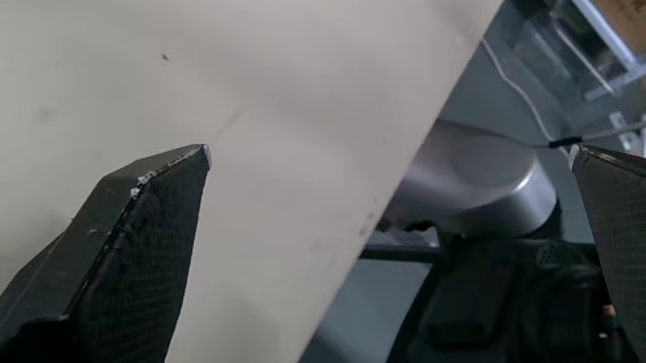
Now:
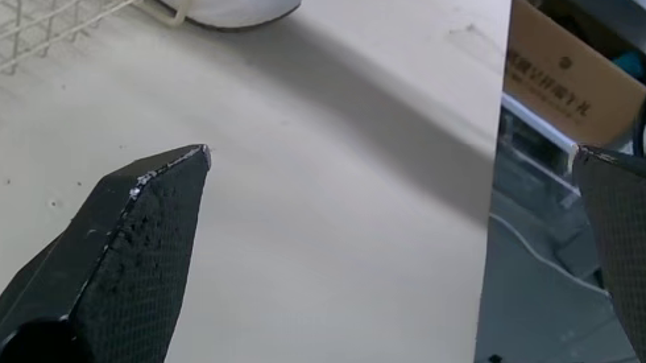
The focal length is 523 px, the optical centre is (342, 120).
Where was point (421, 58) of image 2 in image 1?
out of view
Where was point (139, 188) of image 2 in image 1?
on the gripper
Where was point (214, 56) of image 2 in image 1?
out of view
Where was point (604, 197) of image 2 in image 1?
on the gripper
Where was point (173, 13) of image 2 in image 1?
out of view
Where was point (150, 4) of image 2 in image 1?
out of view
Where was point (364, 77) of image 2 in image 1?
out of view
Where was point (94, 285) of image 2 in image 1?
on the gripper
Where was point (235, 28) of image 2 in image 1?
out of view
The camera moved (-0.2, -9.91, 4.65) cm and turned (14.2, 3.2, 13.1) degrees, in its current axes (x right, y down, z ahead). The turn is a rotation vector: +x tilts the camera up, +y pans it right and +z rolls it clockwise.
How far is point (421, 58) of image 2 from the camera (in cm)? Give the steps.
Match in image 1: out of view, so can't triangulate
Estimated depth: about 36.5 cm
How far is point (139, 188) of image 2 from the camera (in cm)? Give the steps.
Match in image 1: it moves with the camera, so can't triangulate
Estimated depth: about 7.2 cm
